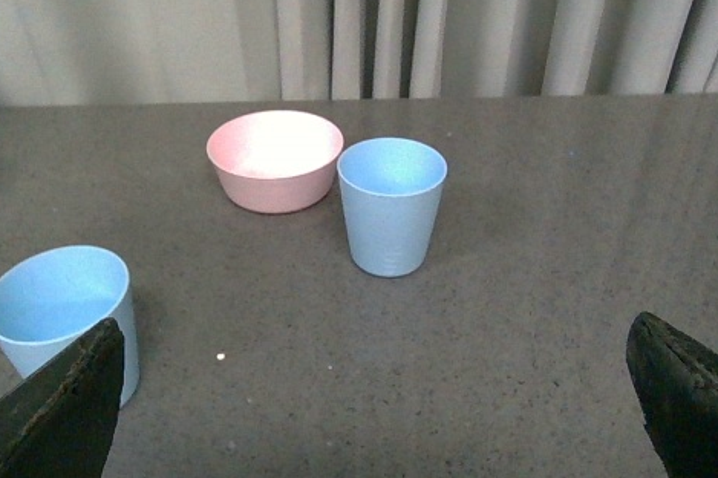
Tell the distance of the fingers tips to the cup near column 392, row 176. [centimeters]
37.0 centimeters
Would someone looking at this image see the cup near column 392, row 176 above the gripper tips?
yes
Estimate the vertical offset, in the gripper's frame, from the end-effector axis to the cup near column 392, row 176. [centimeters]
down: 15.1 centimeters
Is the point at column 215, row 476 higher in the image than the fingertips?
no
